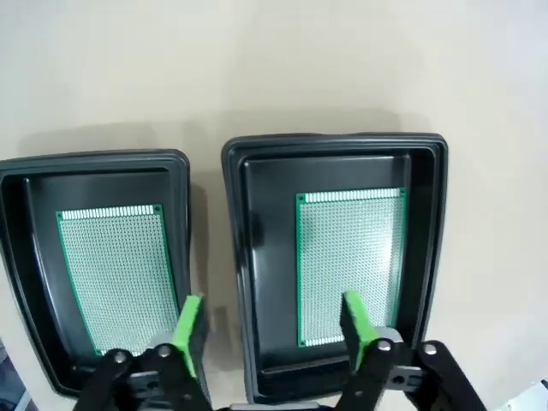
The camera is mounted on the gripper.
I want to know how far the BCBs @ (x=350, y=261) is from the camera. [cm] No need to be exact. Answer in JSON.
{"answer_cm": 21}
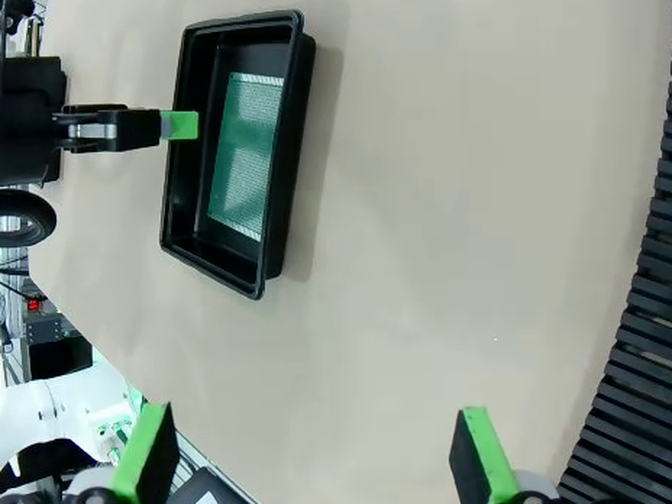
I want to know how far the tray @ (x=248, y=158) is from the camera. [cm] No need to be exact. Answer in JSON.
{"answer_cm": 38}
